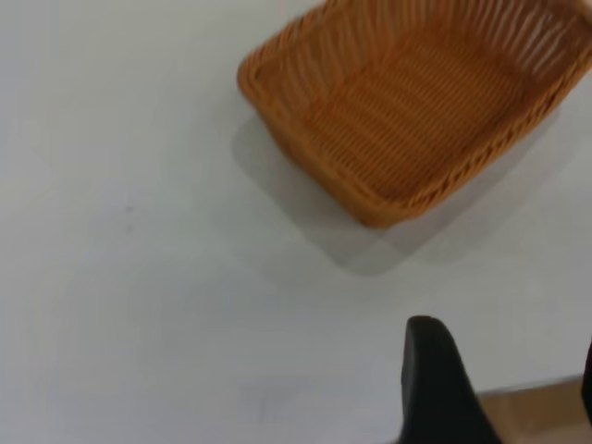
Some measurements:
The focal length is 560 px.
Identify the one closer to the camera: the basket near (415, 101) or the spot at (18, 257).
spot at (18, 257)
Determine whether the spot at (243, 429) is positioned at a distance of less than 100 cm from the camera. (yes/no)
yes
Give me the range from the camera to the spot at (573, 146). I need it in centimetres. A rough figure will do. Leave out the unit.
54
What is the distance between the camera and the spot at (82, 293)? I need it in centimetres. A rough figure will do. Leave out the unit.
46
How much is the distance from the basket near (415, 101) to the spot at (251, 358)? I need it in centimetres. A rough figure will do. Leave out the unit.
29
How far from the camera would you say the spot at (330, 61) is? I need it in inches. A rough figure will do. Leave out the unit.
21
